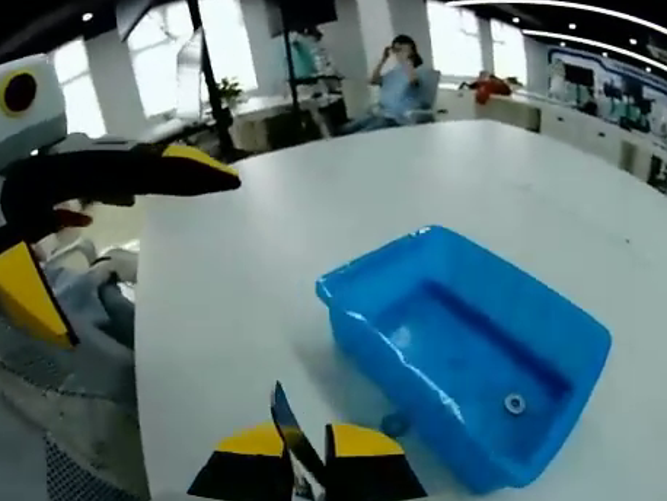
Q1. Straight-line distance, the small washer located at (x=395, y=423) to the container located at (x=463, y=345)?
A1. about 7.8 centimeters

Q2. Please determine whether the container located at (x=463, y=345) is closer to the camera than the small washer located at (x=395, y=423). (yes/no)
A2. no

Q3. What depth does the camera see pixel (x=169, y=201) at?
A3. about 52.0 centimeters

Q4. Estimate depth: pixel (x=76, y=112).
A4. about 265.3 centimeters

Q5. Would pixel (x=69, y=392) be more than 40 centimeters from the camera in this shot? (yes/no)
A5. no

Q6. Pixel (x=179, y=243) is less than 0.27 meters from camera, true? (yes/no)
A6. no

